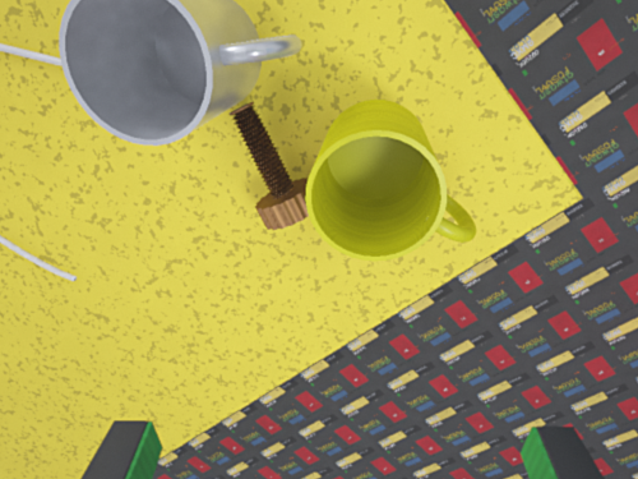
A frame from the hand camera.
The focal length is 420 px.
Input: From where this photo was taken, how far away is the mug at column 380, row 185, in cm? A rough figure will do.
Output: 33
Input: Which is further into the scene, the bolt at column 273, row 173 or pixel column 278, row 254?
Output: pixel column 278, row 254
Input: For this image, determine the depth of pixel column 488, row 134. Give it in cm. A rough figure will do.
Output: 30
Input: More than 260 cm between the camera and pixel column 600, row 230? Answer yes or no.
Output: No.
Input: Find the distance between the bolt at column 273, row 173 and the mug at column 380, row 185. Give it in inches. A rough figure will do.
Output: 3
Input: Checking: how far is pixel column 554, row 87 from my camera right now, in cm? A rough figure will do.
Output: 99
